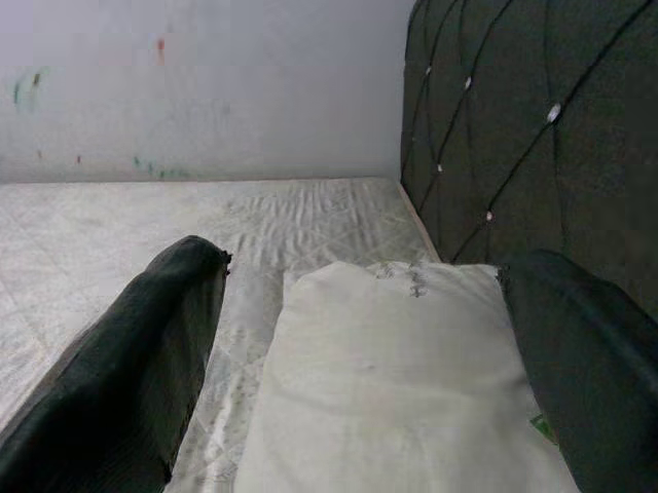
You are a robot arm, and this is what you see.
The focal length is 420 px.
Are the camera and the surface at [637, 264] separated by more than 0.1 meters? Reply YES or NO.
YES
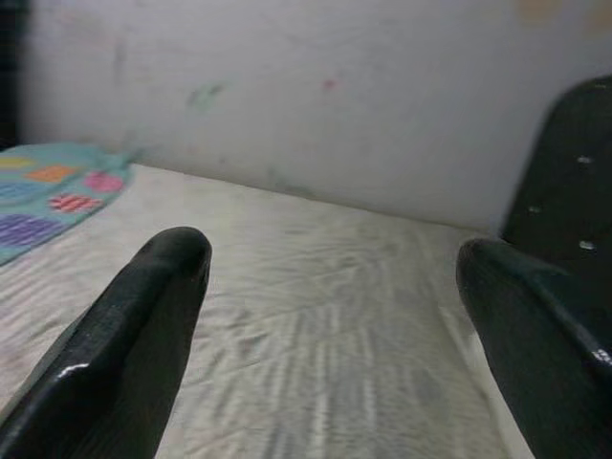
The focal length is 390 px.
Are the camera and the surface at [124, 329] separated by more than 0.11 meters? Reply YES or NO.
NO
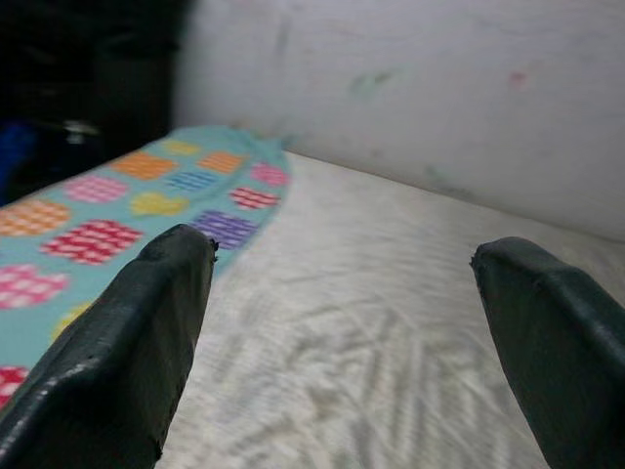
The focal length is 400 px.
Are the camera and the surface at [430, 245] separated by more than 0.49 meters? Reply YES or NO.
YES
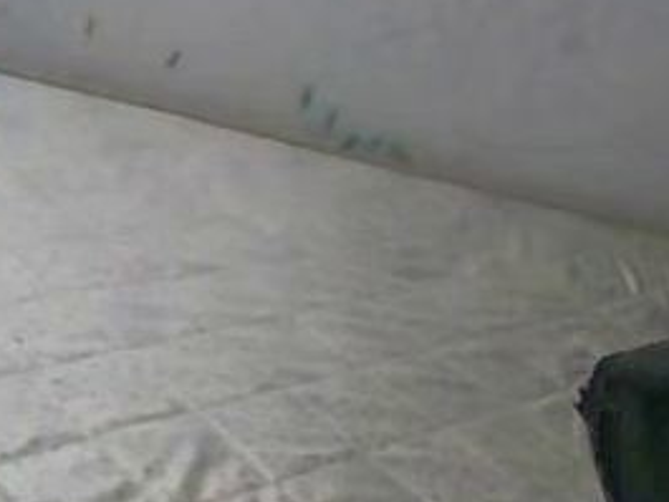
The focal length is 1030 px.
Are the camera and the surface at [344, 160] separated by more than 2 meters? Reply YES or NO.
NO
